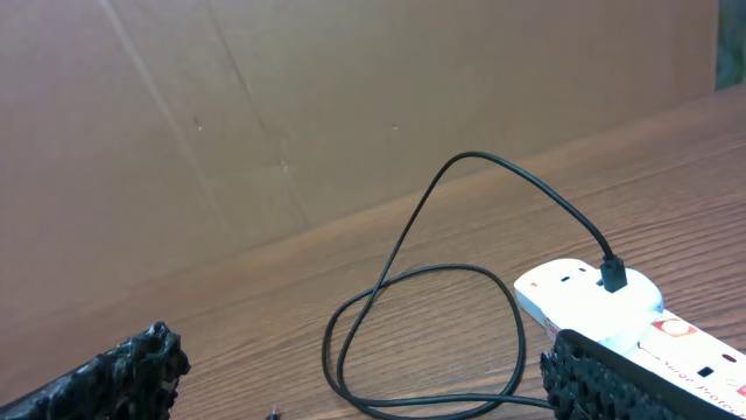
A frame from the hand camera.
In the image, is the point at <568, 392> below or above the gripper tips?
below
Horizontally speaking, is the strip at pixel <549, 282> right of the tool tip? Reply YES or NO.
YES
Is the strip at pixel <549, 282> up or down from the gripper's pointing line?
down
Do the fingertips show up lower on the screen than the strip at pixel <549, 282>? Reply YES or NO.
YES
